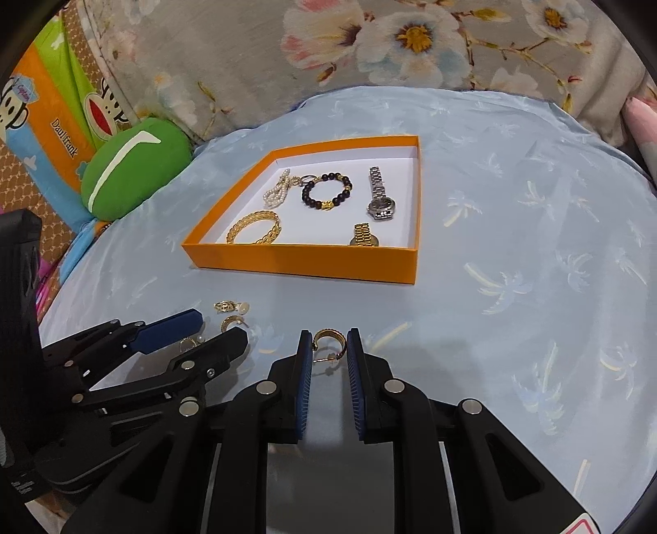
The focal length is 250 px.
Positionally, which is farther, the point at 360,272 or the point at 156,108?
the point at 156,108

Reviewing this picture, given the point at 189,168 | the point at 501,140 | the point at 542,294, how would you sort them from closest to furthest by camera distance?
the point at 542,294 → the point at 501,140 → the point at 189,168

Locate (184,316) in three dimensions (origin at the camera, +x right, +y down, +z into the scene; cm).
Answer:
(-10.2, 2.8, 15.6)

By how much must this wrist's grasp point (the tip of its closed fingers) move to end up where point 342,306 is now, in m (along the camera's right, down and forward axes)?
(0.007, -0.017, 0.036)

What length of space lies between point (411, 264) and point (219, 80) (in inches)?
23.50

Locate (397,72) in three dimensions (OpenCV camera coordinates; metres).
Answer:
(0.132, -0.398, 0.367)

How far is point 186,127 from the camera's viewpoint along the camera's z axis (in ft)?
1.733

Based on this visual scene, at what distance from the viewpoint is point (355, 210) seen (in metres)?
0.234

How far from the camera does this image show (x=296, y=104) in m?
0.477

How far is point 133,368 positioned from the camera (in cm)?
16.4

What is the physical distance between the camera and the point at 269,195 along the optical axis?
276mm

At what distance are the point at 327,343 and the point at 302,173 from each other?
0.249 m

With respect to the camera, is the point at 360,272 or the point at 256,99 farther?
the point at 256,99

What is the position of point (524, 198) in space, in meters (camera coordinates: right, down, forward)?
(0.191, -0.077, 0.187)

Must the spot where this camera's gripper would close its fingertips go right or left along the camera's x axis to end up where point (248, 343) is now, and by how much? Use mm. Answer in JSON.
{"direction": "left", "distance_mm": 56}

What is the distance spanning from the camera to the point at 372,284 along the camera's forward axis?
17.2 cm

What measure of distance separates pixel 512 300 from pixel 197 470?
182 mm

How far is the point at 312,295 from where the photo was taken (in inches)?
6.98

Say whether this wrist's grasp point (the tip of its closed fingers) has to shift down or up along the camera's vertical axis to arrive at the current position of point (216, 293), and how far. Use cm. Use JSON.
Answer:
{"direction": "up", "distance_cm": 2.2}

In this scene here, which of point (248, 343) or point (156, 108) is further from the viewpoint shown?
point (156, 108)

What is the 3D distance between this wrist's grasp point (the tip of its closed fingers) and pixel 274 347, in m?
0.045

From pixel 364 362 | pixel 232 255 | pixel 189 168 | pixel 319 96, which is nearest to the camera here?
pixel 364 362

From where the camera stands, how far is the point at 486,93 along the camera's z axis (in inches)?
13.13

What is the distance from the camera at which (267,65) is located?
38.8 centimetres

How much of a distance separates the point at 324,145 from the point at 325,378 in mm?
288

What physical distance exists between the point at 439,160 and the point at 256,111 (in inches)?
17.99

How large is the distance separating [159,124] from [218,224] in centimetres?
57.4
